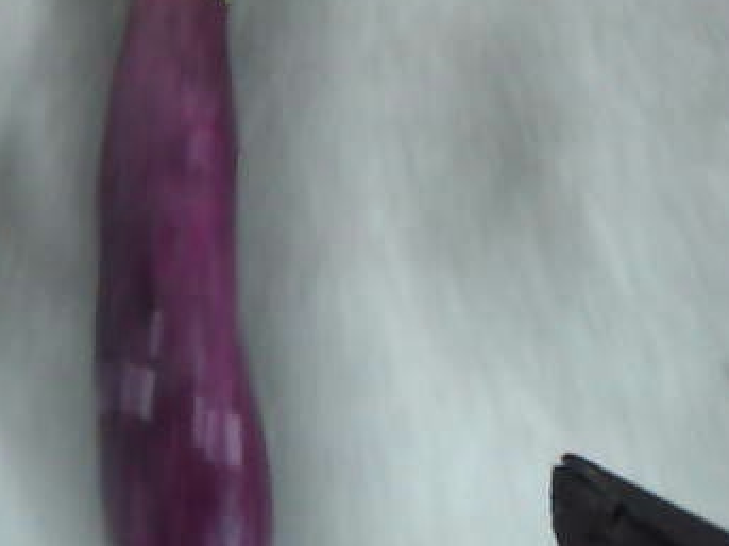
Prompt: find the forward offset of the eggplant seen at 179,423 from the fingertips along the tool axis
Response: Around 6.8 centimetres

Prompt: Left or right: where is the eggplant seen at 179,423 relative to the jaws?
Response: Left

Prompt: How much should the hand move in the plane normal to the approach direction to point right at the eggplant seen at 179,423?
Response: Left by 1.1 centimetres, then down by 2.6 centimetres

